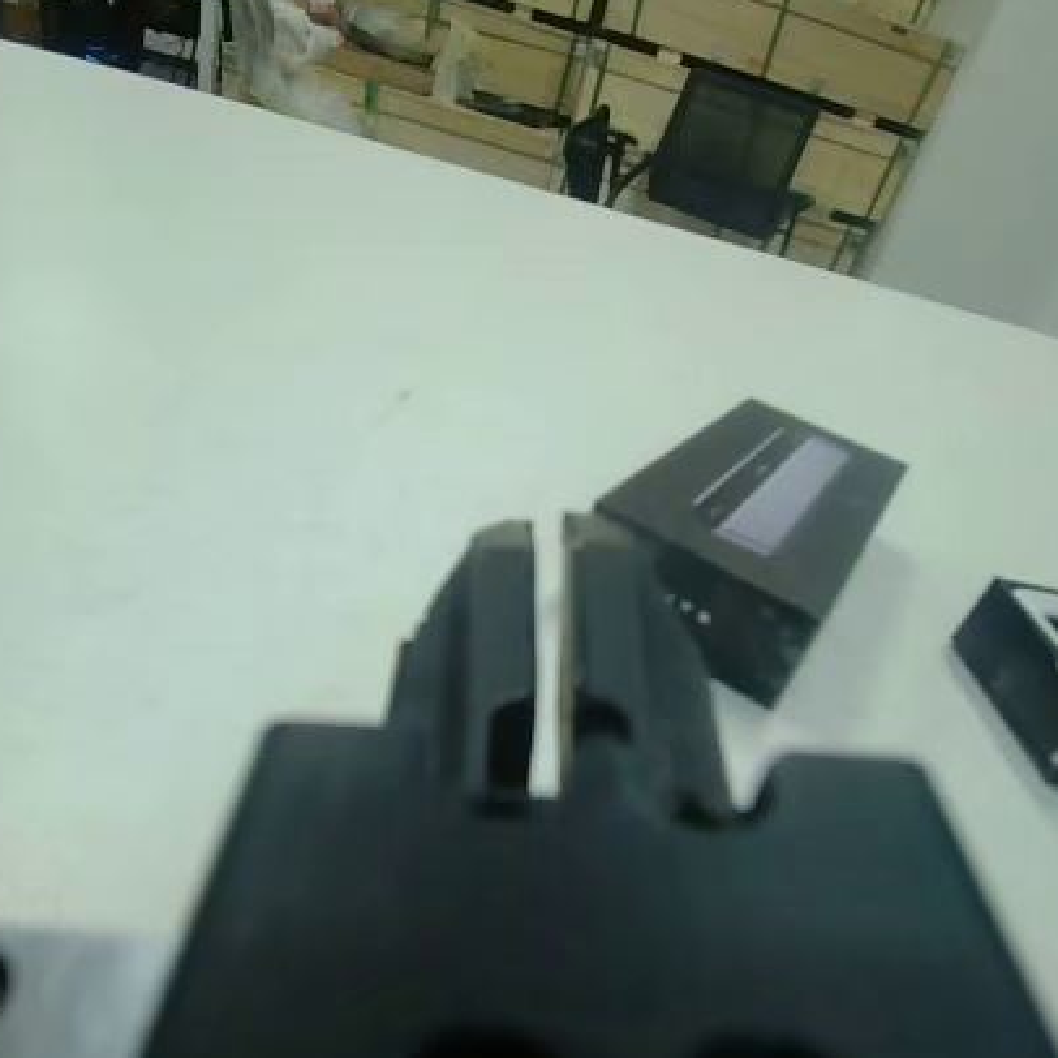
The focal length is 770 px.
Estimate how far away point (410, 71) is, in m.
2.282
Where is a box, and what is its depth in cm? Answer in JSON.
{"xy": [757, 514], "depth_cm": 18.3}
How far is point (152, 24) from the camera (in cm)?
246.5
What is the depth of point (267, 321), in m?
0.270
